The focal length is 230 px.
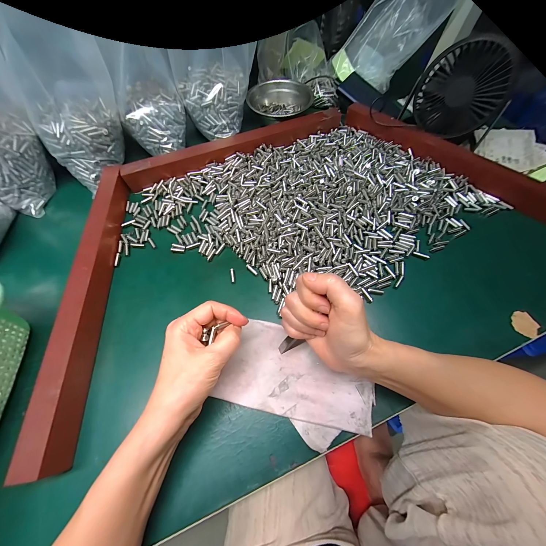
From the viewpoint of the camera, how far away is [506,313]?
10.97 inches

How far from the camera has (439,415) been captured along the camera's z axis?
0.221 m

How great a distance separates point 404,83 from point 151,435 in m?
0.670

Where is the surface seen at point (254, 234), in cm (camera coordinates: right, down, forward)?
(-2.7, -5.5, 33.2)

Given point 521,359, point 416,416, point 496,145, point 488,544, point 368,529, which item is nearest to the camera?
point 488,544

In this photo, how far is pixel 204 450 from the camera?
0.738 ft

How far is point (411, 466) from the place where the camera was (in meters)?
0.217

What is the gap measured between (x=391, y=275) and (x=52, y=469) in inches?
15.71

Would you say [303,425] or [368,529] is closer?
[303,425]

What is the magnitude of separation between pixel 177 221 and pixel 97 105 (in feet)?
0.737

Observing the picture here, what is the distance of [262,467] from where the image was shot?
21.7 centimetres

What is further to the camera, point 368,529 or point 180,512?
point 368,529

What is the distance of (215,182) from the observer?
0.394m

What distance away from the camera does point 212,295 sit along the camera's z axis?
0.310 meters

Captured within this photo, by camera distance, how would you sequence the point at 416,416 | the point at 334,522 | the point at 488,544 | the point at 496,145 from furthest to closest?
the point at 496,145 > the point at 334,522 > the point at 416,416 > the point at 488,544

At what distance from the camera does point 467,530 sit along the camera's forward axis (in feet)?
0.478

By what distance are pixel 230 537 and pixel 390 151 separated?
66.1 cm

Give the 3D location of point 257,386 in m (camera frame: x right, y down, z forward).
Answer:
(-0.017, 0.123, 0.247)

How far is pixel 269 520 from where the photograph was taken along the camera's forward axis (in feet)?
1.046

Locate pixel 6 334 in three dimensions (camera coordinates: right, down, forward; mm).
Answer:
(-284, 66, 244)

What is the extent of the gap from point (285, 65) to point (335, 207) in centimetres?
35.0

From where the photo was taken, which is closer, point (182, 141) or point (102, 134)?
point (102, 134)

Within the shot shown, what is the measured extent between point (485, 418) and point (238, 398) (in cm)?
22.3
